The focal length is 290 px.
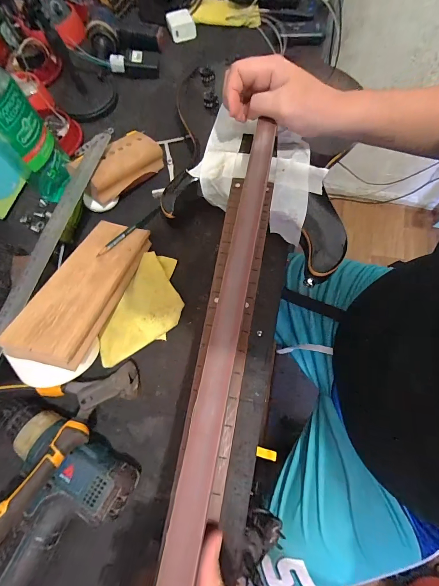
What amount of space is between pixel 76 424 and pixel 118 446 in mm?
66

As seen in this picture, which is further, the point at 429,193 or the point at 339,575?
the point at 429,193

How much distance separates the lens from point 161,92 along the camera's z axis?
1.810 feet

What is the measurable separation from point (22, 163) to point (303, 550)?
0.710 metres

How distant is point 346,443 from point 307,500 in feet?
0.365

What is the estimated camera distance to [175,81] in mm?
537

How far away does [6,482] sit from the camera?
0.357 metres

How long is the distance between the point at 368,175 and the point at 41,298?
110.9 cm

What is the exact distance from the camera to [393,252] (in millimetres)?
1198

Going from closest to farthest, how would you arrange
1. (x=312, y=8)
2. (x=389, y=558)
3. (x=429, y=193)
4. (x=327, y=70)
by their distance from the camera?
(x=389, y=558), (x=327, y=70), (x=312, y=8), (x=429, y=193)

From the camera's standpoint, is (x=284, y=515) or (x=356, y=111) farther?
(x=284, y=515)

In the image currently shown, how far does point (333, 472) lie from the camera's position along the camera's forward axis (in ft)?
1.658

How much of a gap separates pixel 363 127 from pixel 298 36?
374 mm

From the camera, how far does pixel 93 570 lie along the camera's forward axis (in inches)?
12.63

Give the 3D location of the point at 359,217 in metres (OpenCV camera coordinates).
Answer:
(0.624, -0.340, 1.228)

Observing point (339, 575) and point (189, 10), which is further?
point (189, 10)

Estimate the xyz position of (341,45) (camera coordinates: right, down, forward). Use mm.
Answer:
(334, -678, 717)

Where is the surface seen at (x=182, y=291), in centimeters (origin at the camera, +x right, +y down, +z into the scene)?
(-5.1, -0.5, 41.1)

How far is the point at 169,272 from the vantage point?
1.350 feet

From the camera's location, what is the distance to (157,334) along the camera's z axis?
1.227 ft

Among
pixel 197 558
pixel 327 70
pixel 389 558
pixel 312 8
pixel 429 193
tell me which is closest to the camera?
pixel 197 558

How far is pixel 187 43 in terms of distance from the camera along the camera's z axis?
583 mm

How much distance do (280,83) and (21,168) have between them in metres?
0.365
